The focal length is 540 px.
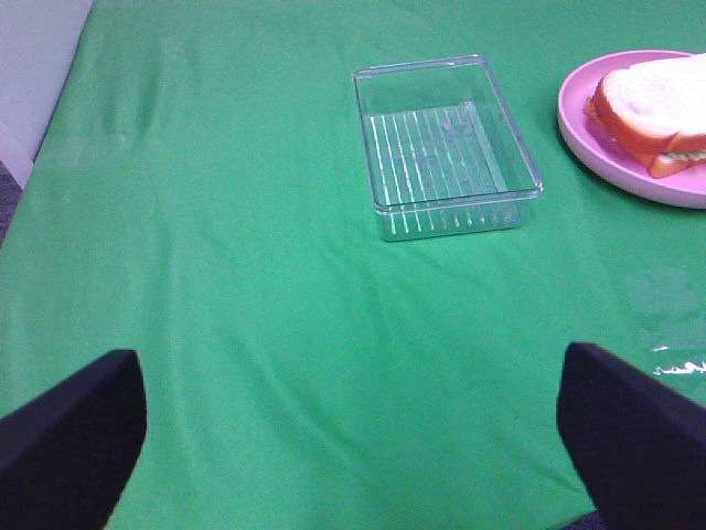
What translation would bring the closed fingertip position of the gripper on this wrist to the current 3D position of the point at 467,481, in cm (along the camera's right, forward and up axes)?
(7.2, 21.9, -11.8)

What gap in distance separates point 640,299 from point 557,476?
0.156 m

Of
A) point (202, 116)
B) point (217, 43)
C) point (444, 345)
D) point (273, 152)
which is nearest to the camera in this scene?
point (444, 345)

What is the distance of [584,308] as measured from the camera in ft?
1.355

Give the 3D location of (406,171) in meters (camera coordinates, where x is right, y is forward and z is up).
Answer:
(0.053, 0.517, 0.066)

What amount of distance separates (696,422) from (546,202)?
0.420 metres

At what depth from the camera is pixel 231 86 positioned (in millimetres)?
621

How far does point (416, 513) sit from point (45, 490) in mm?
289

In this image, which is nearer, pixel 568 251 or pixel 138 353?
pixel 138 353

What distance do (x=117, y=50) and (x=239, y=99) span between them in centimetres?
20.1

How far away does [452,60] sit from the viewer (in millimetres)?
545

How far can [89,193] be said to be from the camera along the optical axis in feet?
1.713

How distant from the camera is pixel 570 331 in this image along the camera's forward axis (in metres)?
0.401

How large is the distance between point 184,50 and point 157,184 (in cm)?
23.4

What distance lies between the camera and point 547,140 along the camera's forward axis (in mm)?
534

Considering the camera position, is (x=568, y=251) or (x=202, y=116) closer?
(x=568, y=251)

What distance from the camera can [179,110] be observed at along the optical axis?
59.6cm

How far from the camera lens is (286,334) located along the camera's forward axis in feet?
1.353

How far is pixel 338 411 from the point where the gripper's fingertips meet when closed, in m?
0.266

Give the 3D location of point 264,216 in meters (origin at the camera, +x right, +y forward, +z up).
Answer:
(-0.078, 0.490, 0.021)

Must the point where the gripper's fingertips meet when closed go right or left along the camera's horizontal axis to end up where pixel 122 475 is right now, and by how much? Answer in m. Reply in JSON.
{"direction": "left", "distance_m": 0.046}

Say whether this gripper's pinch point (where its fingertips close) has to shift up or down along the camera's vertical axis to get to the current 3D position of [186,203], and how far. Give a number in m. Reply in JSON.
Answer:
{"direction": "up", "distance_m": 0.066}

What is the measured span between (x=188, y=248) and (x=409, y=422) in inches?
9.38

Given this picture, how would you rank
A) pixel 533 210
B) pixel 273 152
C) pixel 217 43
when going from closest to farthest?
pixel 533 210 → pixel 273 152 → pixel 217 43

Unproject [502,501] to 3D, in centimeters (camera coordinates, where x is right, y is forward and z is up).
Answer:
(9.2, 33.2, -15.7)

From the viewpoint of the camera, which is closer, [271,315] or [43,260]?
[271,315]

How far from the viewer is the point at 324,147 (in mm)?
546
